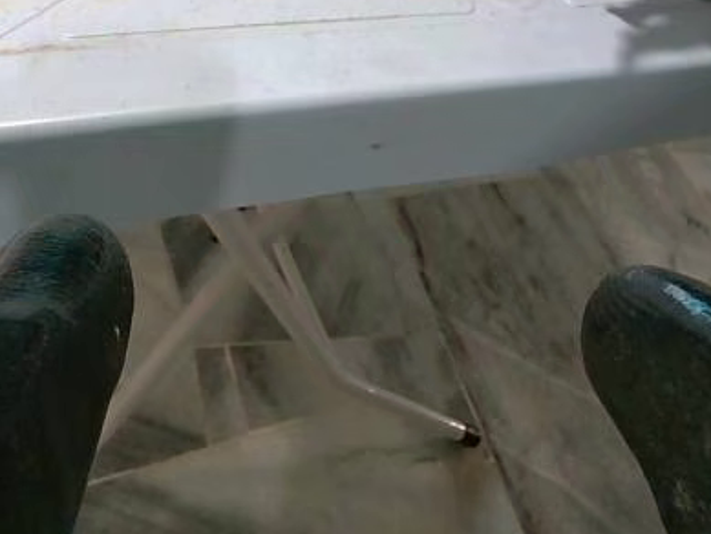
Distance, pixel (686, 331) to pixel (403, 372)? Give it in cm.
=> roughly 91.1 cm
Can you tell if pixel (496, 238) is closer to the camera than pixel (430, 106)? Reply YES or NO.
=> NO
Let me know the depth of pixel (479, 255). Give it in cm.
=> roughly 113.6 cm
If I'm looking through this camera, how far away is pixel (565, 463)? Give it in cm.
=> roughly 96.8 cm
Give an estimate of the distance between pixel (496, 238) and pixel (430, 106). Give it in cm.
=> roughly 97.5 cm
